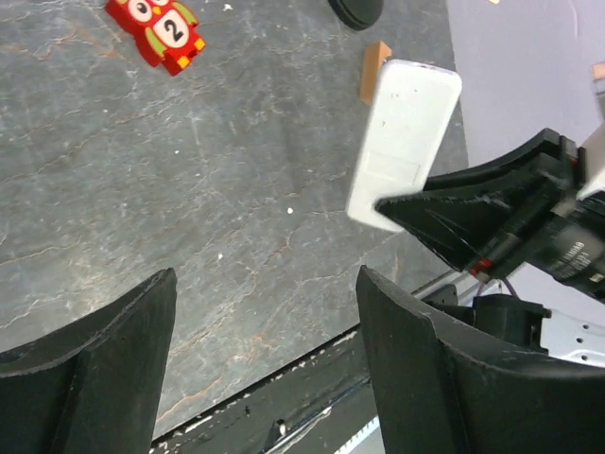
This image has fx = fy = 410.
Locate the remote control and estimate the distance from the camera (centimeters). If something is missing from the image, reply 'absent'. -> [405, 142], 29.5 centimetres
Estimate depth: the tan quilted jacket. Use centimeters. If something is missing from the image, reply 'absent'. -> absent
